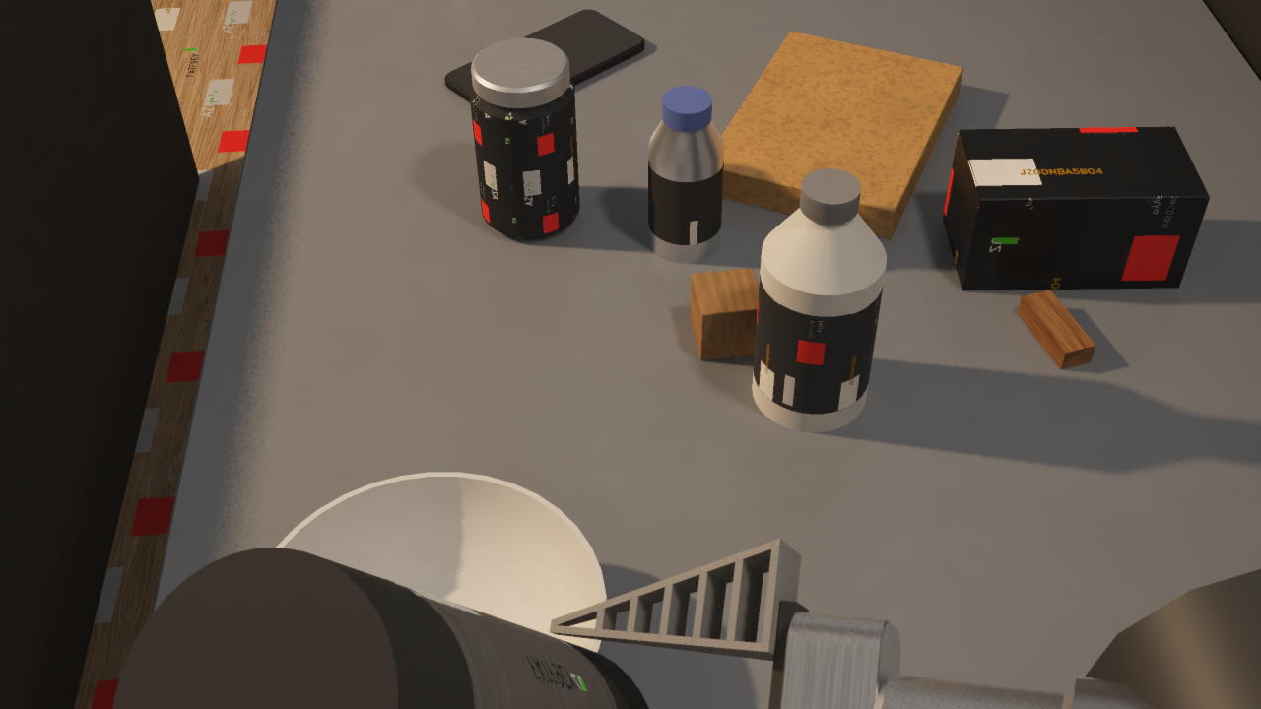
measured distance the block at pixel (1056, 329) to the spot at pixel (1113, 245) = 7 centimetres
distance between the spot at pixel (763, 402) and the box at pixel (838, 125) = 26 centimetres
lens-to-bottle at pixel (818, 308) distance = 73 centimetres
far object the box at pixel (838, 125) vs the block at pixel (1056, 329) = The box
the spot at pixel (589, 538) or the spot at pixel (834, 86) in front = The spot at pixel (589, 538)
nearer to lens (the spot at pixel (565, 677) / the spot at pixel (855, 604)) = The spot at pixel (565, 677)
